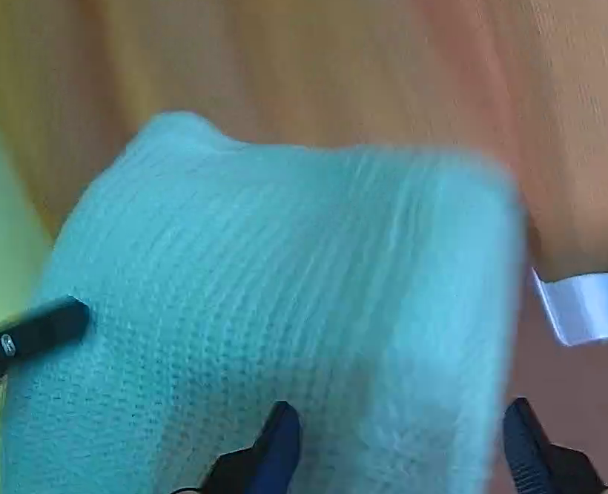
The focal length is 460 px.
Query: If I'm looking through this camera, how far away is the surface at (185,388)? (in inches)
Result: 5.8 in.
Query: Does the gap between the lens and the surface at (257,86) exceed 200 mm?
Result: Yes.
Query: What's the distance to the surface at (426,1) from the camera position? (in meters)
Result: 0.314 m.
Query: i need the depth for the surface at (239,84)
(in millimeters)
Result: 445 mm.
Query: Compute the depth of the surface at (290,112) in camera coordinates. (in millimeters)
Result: 438 mm.
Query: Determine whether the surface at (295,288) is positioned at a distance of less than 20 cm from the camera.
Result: Yes.
